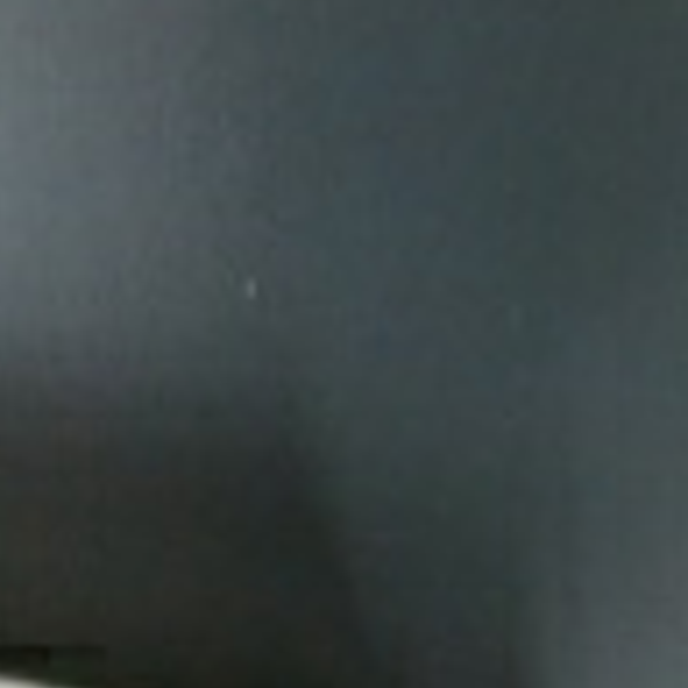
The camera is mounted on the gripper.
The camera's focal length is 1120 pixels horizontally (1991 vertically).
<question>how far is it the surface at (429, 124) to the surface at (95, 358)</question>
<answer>1.6 inches or so.</answer>
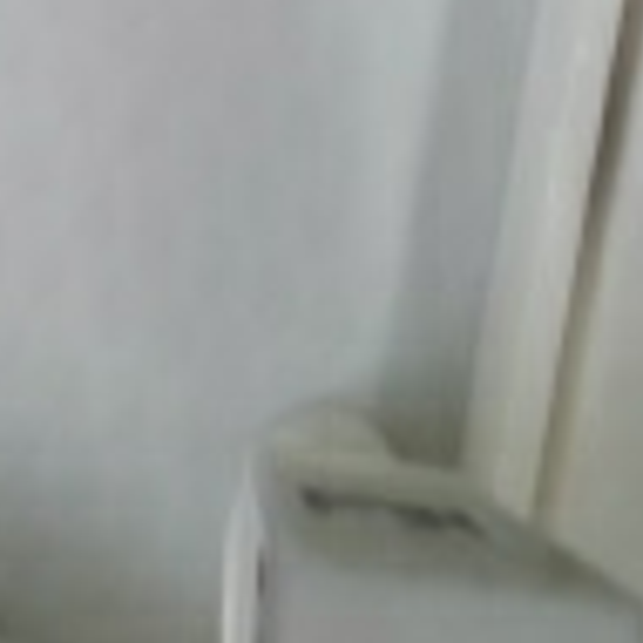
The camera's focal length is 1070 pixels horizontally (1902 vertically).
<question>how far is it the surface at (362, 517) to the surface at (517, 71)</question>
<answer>3.3 inches or so.</answer>
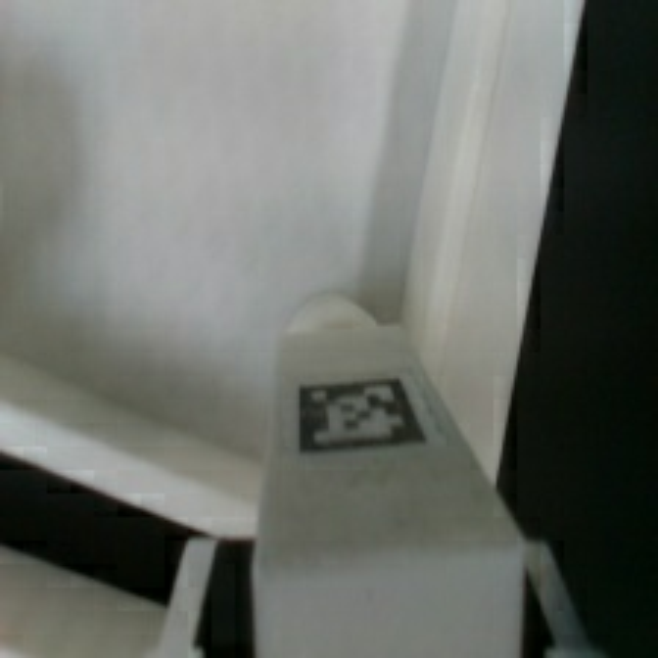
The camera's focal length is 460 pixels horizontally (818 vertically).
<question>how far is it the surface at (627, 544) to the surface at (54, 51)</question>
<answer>8.2 inches or so.</answer>
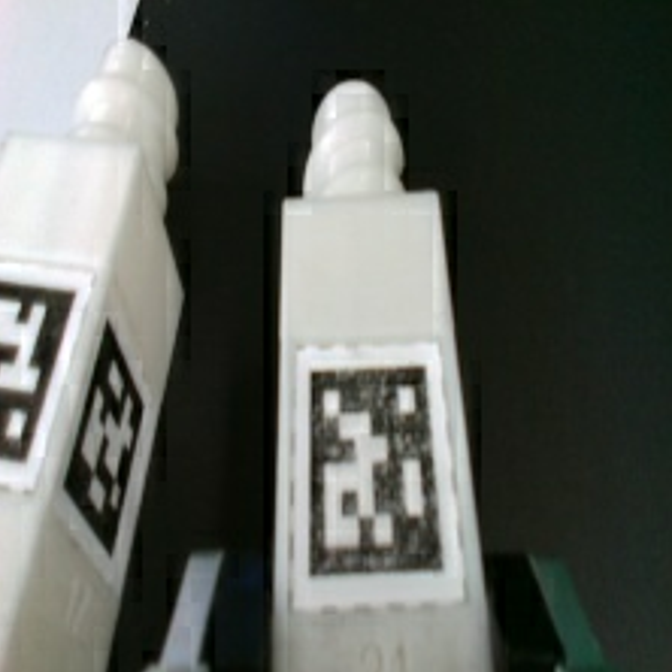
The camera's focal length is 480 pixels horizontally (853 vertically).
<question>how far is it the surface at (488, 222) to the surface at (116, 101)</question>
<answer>3.7 inches or so.</answer>
